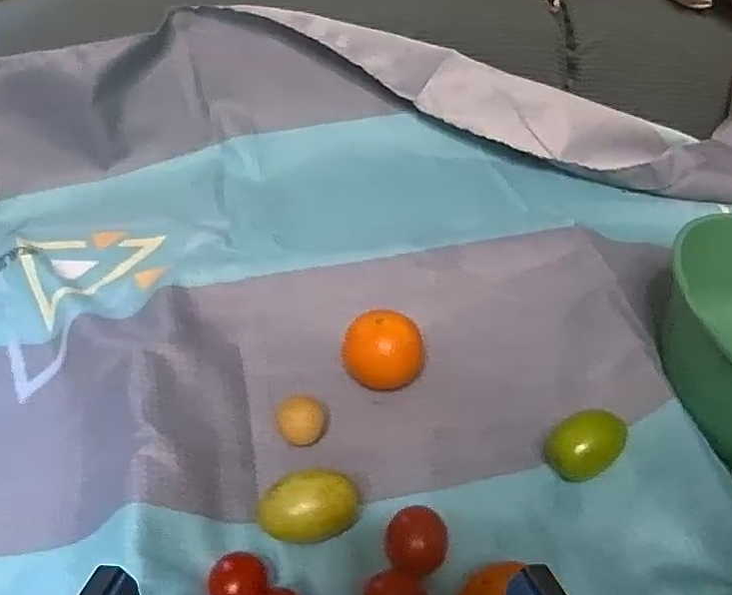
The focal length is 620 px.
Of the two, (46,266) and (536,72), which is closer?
(46,266)

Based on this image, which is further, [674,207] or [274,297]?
[674,207]

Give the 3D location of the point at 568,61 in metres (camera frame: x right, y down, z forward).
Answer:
(0.227, -0.273, 0.636)

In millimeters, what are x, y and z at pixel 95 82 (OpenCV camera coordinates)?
(-241, -208, 506)

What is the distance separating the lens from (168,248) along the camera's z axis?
46.4 cm

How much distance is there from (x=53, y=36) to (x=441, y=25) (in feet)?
1.241

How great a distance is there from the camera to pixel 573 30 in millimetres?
621

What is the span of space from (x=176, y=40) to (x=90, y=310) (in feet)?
0.959

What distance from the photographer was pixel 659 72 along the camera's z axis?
2.058 feet

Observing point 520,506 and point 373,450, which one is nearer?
point 520,506

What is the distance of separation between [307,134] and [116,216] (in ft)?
0.632

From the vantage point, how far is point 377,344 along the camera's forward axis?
0.333m

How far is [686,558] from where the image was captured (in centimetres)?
24.2

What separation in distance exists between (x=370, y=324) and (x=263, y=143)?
11.77 inches

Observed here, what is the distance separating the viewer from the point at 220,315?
1.234 feet

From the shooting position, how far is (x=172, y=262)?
0.443m

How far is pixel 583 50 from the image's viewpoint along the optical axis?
2.044 ft

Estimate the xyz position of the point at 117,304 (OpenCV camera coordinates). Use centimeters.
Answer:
(-16.9, 0.1, 39.8)

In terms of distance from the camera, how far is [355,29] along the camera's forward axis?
0.546 metres

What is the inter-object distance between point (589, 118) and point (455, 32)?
0.520 ft

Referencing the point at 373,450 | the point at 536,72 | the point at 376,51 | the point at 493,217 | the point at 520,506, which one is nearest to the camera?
the point at 520,506

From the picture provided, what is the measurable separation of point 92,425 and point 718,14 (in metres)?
0.805

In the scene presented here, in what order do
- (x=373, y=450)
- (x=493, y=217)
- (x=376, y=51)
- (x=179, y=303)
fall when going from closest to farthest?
(x=373, y=450), (x=179, y=303), (x=493, y=217), (x=376, y=51)
